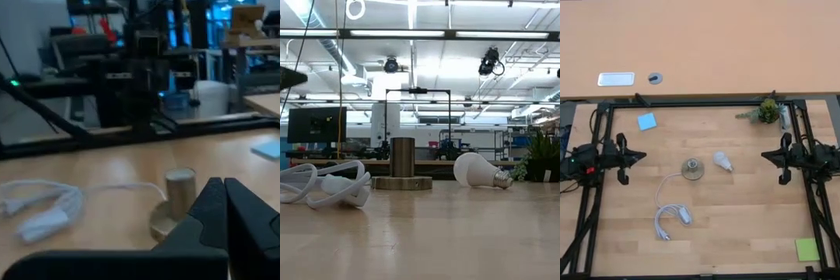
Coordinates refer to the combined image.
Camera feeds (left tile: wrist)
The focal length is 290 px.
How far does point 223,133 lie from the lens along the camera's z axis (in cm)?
74.2

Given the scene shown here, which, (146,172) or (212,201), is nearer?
(212,201)

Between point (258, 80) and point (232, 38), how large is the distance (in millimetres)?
416

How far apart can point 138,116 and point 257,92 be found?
78.98 inches

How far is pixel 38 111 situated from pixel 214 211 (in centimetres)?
71.2

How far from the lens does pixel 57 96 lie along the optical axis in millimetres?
1150

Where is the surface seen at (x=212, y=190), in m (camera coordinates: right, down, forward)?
(0.024, 0.016, 0.091)

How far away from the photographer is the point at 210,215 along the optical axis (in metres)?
0.07

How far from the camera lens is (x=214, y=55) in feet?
11.00

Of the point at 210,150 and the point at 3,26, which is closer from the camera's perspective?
the point at 210,150

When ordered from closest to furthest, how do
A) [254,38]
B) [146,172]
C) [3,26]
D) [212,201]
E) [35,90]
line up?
[212,201]
[146,172]
[35,90]
[254,38]
[3,26]

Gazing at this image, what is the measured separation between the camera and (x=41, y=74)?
122.4 cm

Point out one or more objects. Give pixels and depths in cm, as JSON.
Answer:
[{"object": "socket", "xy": [179, 195], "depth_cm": 36.7}]

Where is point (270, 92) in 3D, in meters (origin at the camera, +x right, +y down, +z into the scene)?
(1.162, -0.423, 2.422)

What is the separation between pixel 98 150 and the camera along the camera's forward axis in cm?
74.1

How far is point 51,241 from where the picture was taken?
1.369 feet

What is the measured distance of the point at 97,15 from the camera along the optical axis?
4211mm

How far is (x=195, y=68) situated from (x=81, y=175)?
1.048 feet
